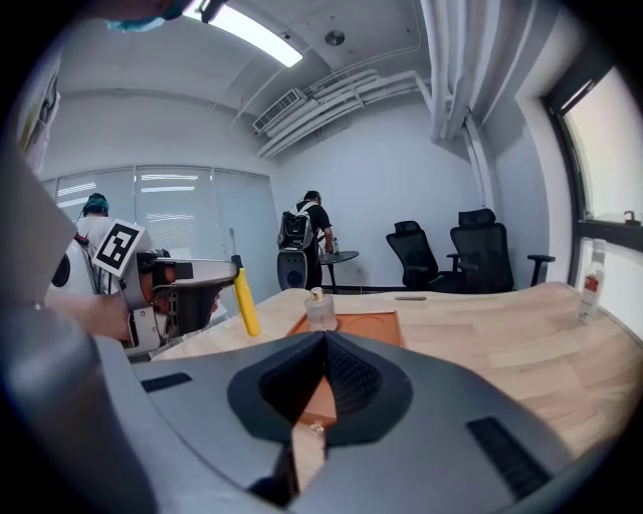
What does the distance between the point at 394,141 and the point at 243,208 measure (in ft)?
7.915

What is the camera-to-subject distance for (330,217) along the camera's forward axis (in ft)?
7.771

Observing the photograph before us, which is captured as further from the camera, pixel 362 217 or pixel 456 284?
pixel 362 217

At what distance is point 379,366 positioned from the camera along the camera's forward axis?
66 millimetres

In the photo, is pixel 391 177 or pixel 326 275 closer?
pixel 391 177

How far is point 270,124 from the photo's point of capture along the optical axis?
1.796 metres

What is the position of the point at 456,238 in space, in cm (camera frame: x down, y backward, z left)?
(-15.2, -102.7, -111.1)

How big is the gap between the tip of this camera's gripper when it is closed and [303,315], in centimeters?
31.5

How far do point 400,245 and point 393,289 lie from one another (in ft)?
2.695

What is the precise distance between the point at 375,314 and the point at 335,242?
185.4 cm

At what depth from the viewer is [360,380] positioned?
0.226 feet

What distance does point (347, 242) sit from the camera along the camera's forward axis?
91.10 inches

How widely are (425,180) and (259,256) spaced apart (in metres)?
2.652

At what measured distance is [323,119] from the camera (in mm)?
1729

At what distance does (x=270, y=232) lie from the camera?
2615 millimetres

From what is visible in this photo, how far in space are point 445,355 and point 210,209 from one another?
254.9 centimetres

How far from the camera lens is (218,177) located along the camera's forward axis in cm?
183.0

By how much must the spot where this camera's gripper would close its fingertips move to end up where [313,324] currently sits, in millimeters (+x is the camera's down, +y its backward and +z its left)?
(101, -217, 16)

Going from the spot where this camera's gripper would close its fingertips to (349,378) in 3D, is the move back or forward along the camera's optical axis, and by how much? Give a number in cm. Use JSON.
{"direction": "back", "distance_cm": 3.3}

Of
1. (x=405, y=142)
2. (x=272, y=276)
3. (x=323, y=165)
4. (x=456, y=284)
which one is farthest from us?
(x=272, y=276)

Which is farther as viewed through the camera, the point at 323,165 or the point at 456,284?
the point at 323,165

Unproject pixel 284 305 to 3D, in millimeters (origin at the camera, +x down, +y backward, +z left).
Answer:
(233, -685, 185)

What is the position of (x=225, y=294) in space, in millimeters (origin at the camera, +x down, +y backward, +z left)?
(535, -1871, 1378)

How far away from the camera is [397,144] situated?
63.60 inches

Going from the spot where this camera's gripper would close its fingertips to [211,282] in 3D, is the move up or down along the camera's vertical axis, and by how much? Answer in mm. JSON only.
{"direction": "up", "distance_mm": 22}

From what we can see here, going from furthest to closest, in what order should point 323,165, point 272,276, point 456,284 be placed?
point 272,276, point 323,165, point 456,284

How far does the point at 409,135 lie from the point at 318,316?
236.7cm
